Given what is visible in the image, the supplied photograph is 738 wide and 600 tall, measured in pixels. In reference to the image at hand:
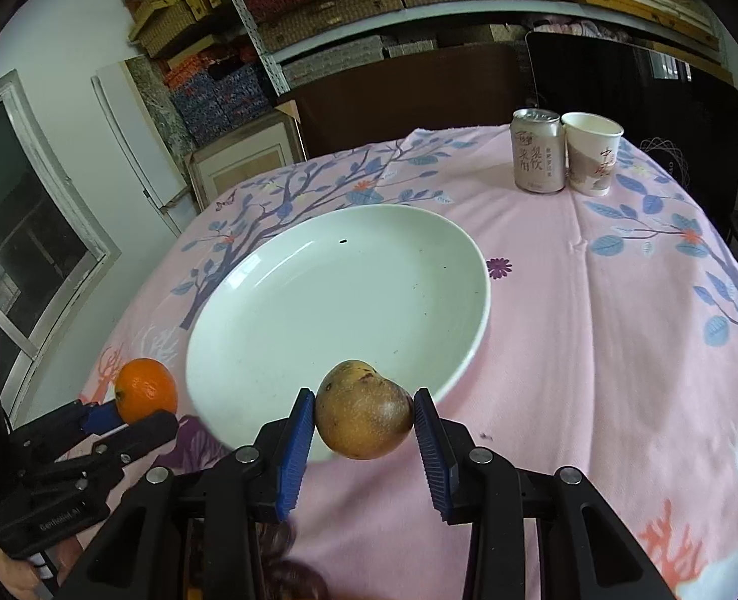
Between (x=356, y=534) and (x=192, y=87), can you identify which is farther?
(x=192, y=87)

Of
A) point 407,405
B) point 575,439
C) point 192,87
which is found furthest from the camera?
point 192,87

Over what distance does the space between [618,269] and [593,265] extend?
23 millimetres

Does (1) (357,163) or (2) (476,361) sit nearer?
(2) (476,361)

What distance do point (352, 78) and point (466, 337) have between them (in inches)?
42.94

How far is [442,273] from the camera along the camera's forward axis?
0.24 meters

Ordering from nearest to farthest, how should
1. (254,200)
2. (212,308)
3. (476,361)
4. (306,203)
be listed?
(476,361) < (212,308) < (306,203) < (254,200)

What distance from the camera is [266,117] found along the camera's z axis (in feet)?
3.37

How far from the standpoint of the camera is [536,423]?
152 mm

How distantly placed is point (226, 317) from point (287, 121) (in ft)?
3.35

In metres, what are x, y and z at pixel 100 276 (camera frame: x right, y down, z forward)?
(-1.123, -0.122, 0.934)

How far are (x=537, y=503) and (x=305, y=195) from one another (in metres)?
0.48

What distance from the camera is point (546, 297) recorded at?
8.21 inches

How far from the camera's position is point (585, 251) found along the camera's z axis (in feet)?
0.73

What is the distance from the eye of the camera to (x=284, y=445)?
0.08 meters

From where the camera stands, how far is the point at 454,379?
0.15 m

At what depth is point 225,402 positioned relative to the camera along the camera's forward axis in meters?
0.21

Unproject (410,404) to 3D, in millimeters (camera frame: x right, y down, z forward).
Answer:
(16, 39, 112)

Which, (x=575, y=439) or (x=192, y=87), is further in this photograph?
(x=192, y=87)

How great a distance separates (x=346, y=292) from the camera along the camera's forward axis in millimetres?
273

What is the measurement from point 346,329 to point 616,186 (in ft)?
1.16

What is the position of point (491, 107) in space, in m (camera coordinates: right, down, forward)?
(0.409, -0.653, 0.835)

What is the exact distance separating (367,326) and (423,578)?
0.593 ft
